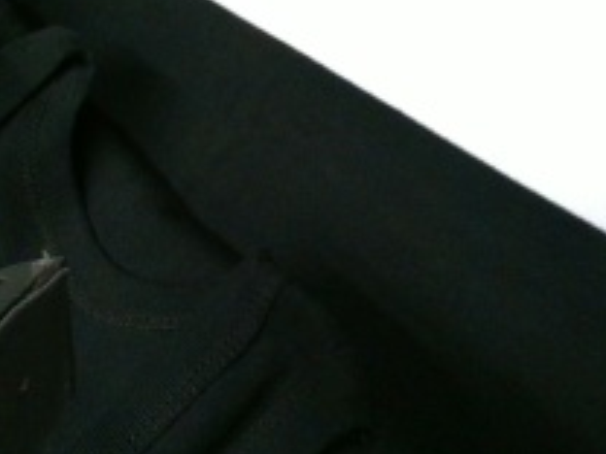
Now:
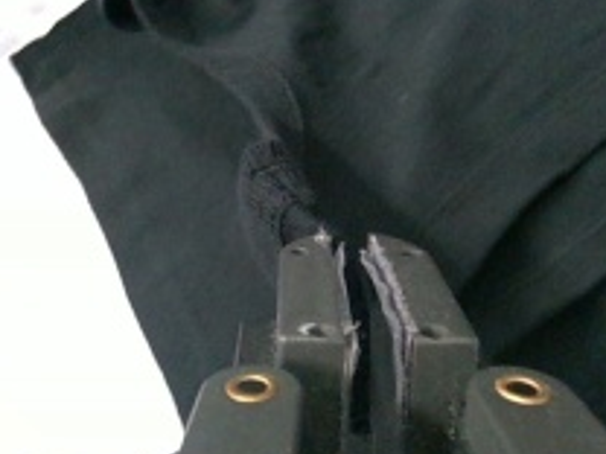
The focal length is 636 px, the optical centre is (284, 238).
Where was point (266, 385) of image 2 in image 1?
on the gripper
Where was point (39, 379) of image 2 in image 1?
out of view
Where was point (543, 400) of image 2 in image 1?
on the gripper
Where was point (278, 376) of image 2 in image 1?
on the gripper
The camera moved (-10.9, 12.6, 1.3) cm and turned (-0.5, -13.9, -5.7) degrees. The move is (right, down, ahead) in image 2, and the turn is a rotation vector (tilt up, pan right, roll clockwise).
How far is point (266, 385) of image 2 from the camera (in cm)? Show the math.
In image 1: it moves with the camera, so can't triangulate
Depth ≈ 7.2 cm
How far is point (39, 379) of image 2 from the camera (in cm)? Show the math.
In image 1: out of view, so can't triangulate
Depth ≈ 21.2 cm
